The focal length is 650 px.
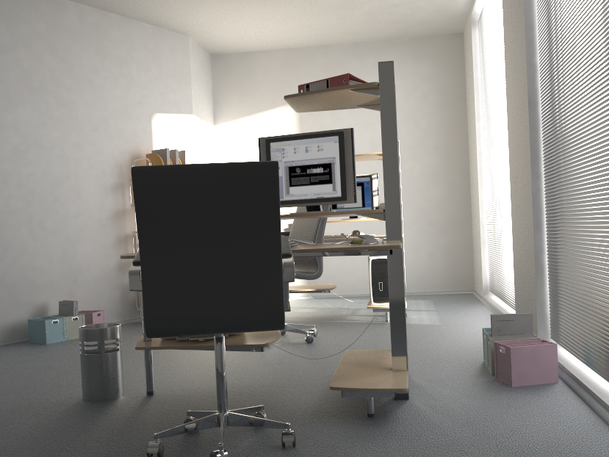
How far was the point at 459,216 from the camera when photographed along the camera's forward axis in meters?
7.52

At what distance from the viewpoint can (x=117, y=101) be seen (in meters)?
6.35

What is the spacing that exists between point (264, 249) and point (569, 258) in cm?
187

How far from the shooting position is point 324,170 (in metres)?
3.31

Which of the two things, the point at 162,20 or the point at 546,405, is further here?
the point at 162,20

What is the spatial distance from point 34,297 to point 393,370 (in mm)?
3702

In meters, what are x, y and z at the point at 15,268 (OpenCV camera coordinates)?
(-2.39, 0.33, 5.41)

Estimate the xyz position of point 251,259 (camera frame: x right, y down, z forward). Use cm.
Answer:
(-18, 11, 226)

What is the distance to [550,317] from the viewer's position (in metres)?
3.87

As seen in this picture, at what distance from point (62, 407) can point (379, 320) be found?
3.05 metres

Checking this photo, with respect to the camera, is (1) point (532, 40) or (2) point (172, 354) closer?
(1) point (532, 40)

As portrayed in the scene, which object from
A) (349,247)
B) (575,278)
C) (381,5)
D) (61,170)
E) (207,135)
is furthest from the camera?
(207,135)

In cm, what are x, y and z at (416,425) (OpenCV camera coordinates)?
(45, 79, 260)

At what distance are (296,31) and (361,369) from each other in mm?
5011

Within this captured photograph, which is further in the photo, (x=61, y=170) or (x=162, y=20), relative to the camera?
(x=162, y=20)

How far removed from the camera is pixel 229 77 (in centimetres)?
792

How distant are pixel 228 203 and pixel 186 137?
199 inches

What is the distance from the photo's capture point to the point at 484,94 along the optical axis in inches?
253

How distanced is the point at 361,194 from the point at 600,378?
3333 millimetres

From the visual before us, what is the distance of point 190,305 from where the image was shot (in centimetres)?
225

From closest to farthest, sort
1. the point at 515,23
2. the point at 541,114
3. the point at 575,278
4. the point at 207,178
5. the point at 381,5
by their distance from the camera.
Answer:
the point at 207,178
the point at 575,278
the point at 541,114
the point at 515,23
the point at 381,5

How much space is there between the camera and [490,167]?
246 inches

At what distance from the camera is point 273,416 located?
111 inches
